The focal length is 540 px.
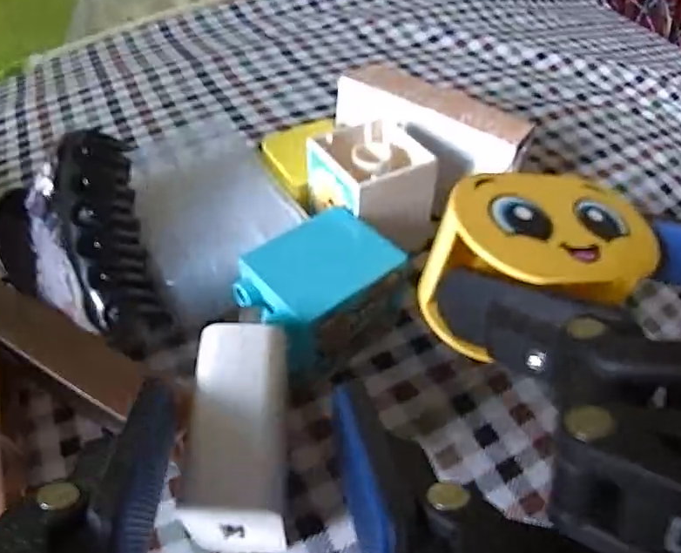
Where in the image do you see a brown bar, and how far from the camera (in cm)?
(50, 347), 13.3 cm

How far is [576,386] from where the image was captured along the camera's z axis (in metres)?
0.082

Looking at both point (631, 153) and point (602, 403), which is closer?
point (602, 403)

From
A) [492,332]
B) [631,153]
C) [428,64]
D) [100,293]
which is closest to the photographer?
[492,332]

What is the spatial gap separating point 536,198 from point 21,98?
313 millimetres

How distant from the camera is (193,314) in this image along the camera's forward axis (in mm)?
163

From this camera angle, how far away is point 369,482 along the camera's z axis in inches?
3.32

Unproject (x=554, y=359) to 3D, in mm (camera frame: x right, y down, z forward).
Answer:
(41, 16, 96)

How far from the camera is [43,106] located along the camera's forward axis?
27.4 cm

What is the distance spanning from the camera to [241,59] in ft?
1.013

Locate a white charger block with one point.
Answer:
(237, 442)

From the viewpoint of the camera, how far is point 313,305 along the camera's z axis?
5.47 inches

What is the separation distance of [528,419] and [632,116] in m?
0.227

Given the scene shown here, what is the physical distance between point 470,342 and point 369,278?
0.034 metres

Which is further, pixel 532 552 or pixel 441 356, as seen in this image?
pixel 441 356

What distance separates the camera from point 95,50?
0.334 meters

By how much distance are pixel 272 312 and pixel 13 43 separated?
316 mm

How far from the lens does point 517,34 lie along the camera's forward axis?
354 millimetres

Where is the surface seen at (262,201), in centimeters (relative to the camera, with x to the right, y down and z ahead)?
(-2.7, -2.6, 18.3)
